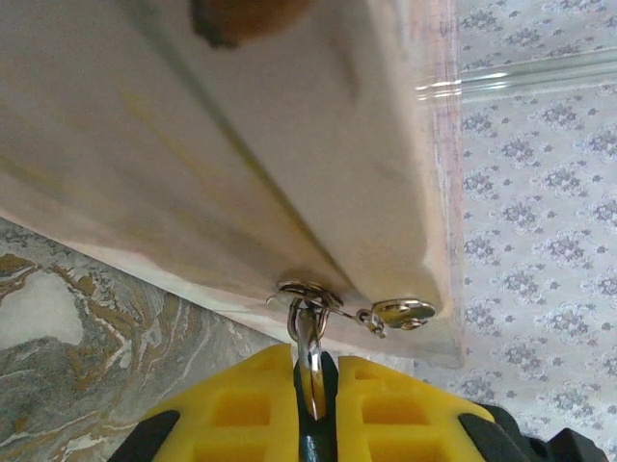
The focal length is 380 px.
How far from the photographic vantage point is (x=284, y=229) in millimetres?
74

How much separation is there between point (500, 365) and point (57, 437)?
2.121 ft

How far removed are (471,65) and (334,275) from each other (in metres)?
0.715

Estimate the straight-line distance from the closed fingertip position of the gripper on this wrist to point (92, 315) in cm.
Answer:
6.2

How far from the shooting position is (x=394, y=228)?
6.8cm

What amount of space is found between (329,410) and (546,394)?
64.4 centimetres

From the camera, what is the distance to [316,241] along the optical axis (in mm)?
75

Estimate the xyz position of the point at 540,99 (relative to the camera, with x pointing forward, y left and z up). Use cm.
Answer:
(66.1, -40.1, 23.4)

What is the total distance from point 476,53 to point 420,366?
0.543 metres

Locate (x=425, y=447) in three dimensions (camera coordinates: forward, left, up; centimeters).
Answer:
(5.8, -1.8, -3.4)

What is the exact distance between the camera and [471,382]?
61.1 centimetres

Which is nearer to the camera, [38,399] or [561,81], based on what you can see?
[38,399]

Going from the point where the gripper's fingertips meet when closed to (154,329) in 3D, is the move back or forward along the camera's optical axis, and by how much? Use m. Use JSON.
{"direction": "forward", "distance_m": 0.027}

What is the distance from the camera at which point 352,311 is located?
101mm

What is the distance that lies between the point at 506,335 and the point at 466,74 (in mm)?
464

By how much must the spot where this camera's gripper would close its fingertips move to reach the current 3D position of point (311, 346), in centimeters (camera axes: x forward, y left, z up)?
(-1.4, 0.2, 1.1)

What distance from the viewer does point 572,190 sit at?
0.614 m

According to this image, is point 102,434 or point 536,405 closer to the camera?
point 102,434

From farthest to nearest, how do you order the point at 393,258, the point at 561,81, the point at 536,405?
the point at 561,81, the point at 536,405, the point at 393,258

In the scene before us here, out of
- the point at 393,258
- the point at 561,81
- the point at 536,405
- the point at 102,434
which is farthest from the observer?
the point at 561,81

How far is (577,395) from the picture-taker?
1.821 feet

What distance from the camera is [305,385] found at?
7.6cm

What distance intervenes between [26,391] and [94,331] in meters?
0.019

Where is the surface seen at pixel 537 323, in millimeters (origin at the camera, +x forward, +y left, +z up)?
(594, -355, -146)

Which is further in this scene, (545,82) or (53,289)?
(545,82)

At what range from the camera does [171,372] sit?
12.6 centimetres

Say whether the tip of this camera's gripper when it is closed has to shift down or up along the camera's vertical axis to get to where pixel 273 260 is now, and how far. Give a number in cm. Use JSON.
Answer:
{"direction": "up", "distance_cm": 2.8}
